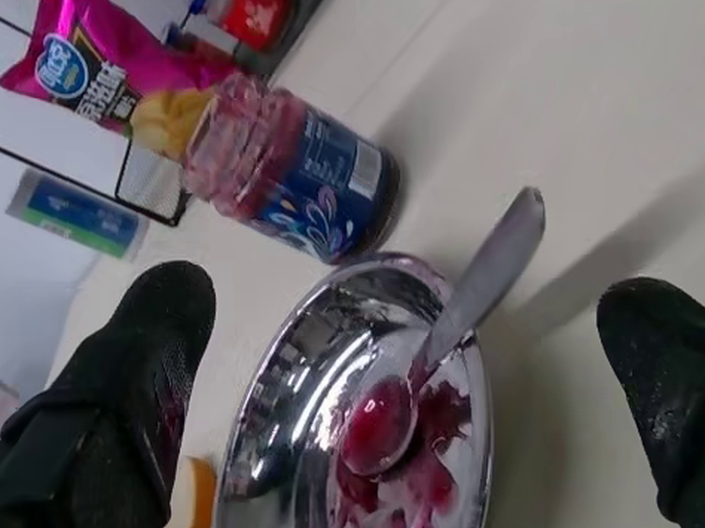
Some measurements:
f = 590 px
Prompt: If you measured from the camera, would pixel (x=442, y=442) or pixel (x=142, y=347) be closer? Reply in plain English.
Response: Going with pixel (x=142, y=347).

Prompt: Find the depth of pixel (x=360, y=180). (in centimeters) No need to be exact. Reply in plain English.
Response: I'd say 25 centimetres.

Prompt: Pick the farther one: pixel (x=692, y=237) or pixel (x=687, y=333). Reply in plain English.
Response: That would be pixel (x=692, y=237).

Prompt: From the camera, how far is pixel (x=139, y=310)? (in centimeters) No need to be exact. Reply in plain English.
Response: It's roughly 9 centimetres from the lens.

